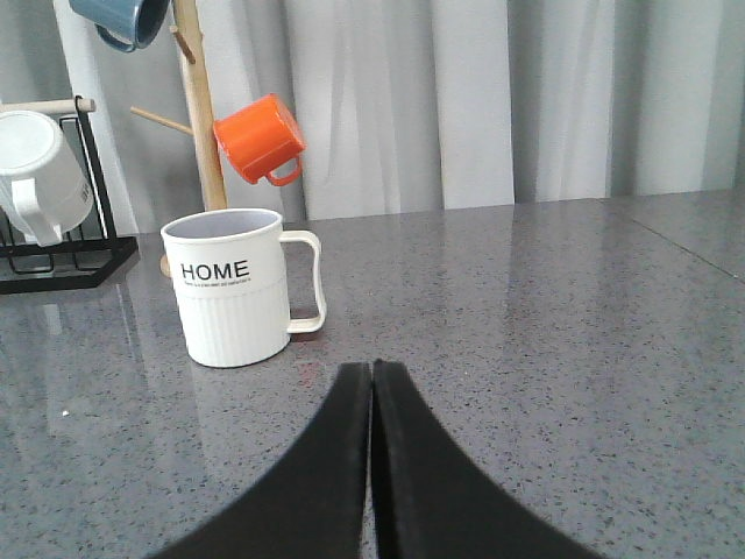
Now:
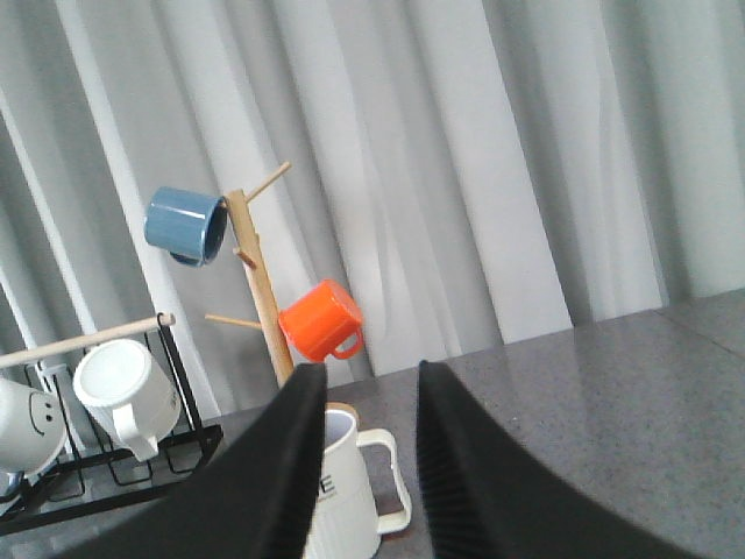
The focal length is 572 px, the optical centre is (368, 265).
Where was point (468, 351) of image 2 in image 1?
[407, 210]
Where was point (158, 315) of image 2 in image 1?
[76, 97]
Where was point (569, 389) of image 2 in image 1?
[501, 249]
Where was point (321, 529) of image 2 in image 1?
[229, 313]
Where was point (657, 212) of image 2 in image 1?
[623, 100]
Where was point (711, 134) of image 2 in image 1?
[697, 23]
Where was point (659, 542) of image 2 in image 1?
on the gripper
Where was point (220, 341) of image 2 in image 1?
[146, 155]
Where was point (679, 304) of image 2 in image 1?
[621, 197]
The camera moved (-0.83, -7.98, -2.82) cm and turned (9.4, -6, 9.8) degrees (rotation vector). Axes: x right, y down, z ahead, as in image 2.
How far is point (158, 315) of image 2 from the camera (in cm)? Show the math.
In image 1: (76, 97)
Lens distortion: small
Corrected for the turn = (76, 97) rotated by (-9.4, 6, -9.8) degrees = (140, 243)
Disparity in y = 243 - 315 = -72 px
Pixels from centre = 243 - 265 = -22 px
Depth = (focal length * move down - pixels from centre * move ahead) / disparity = (572 * (-7.98) - (-22) * (-2.82)) / (-72) = (-4564.56 - 62.04) / (-72) = -4626.6 / (-72) = 64.3 cm
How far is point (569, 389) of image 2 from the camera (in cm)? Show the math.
In image 1: (501, 249)
Lens distortion: small
Corrected for the turn = (501, 249) rotated by (-9.4, 6, -9.8) degrees = (570, 315)
Disparity in y = 315 - 389 = -74 px
Pixels from centre = 315 - 265 = 50 px
Depth = (focal length * move down - pixels from centre * move ahead) / disparity = (572 * (-7.98) - 50 * (-2.82)) / (-74) = (-4564.56 - (-141)) / (-74) = -4423.56 / (-74) = 59.8 cm
